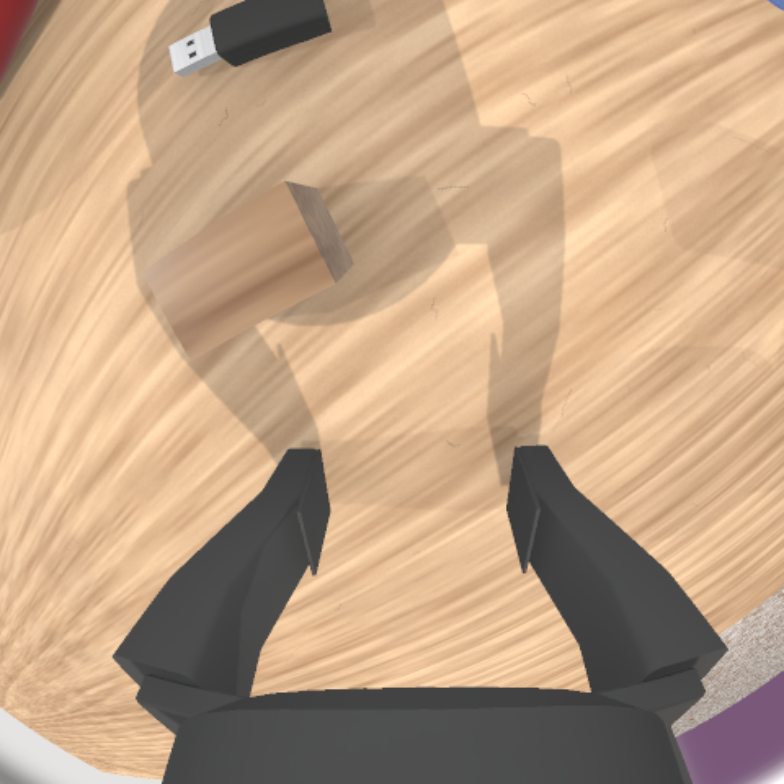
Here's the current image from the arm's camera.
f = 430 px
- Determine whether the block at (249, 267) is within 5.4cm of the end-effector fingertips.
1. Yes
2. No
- 2
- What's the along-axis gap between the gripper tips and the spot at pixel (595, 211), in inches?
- 0.3in.
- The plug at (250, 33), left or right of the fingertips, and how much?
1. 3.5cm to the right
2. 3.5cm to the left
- 2
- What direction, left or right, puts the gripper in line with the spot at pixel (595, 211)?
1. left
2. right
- 2
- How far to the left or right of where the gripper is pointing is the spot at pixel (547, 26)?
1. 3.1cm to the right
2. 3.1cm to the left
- 1
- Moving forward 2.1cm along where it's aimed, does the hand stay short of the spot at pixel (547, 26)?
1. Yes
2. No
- 2
